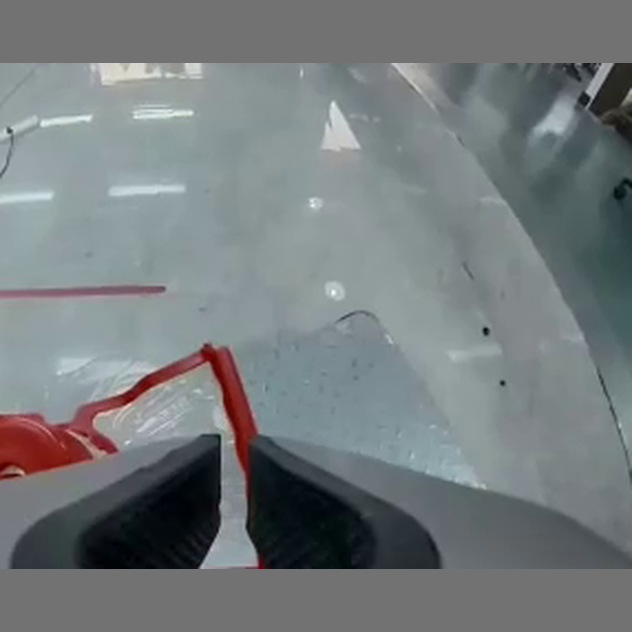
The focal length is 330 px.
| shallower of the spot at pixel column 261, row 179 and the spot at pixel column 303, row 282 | spot at pixel column 303, row 282 |
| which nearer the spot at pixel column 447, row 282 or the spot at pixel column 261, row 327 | spot at pixel column 261, row 327 |
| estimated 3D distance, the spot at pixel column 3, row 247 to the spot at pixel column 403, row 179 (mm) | 1639 |
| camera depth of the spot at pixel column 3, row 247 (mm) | 828 |
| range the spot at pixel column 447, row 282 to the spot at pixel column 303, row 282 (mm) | 516 |
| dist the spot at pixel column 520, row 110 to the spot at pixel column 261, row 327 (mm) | 1814 |
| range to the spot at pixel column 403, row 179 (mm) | 1421 |
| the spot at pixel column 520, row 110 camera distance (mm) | 1550 |
